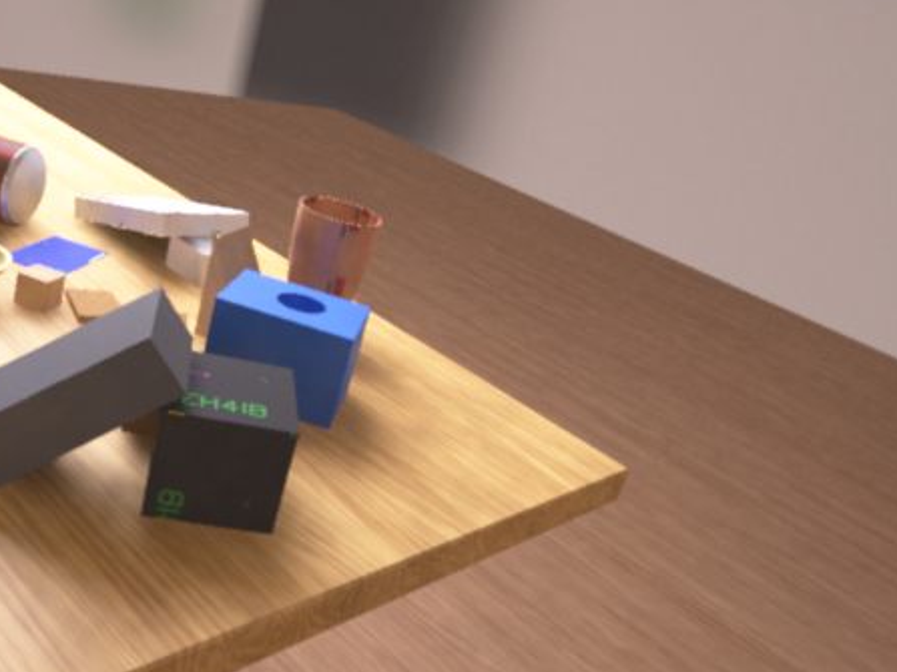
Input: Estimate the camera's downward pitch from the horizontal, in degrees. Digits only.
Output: 20
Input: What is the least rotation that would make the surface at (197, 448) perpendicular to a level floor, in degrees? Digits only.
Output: 0
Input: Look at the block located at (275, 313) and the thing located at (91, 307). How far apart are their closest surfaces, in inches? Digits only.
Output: 3.0
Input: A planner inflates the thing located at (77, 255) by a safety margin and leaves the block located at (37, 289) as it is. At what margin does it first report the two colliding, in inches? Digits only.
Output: 1.7
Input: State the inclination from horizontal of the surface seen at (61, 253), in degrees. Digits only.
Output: 0
